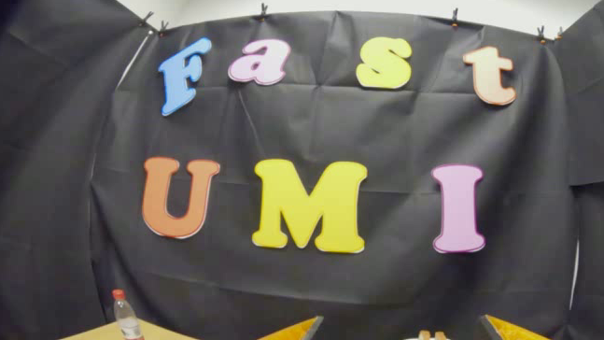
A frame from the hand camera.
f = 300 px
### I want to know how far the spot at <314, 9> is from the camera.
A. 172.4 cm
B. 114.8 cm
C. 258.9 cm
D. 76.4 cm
B

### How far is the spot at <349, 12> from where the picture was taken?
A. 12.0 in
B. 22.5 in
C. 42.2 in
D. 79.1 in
C

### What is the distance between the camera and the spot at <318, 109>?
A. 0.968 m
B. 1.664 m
A

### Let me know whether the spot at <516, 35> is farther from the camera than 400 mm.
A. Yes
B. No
A

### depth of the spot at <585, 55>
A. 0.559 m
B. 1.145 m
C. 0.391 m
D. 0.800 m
A

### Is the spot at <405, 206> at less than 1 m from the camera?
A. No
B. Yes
B

